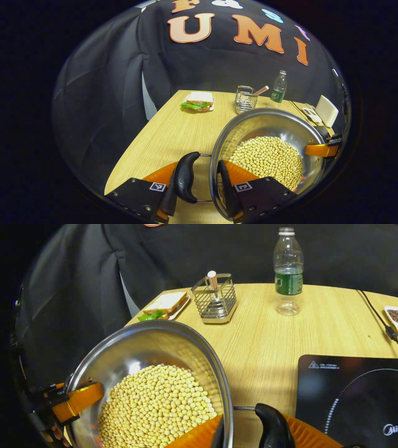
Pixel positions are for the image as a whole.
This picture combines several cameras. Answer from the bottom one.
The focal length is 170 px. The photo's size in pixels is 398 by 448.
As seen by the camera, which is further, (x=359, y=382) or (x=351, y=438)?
(x=359, y=382)

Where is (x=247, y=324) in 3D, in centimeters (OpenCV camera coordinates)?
(10.3, -2.9, 33.8)

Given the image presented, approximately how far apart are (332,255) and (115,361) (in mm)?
668

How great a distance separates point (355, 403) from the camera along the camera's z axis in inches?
3.93

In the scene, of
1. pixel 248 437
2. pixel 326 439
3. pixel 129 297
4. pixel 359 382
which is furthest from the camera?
pixel 129 297

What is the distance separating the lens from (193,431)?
3.96 inches

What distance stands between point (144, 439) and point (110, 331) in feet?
2.338

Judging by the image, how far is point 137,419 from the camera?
0.177 m

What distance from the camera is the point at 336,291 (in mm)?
348

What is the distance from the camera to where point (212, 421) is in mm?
116

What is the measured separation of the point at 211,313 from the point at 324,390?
11.27 inches

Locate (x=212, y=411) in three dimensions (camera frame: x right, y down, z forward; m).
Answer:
(0.011, 0.093, 0.161)

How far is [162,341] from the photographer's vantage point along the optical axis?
21.3 cm

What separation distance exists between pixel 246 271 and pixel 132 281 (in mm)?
536

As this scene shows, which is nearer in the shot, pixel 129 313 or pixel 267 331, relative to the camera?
pixel 267 331

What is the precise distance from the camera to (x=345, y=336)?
22.1cm

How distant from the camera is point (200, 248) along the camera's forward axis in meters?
0.540

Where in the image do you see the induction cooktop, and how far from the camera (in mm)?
(369, 407), 84 mm
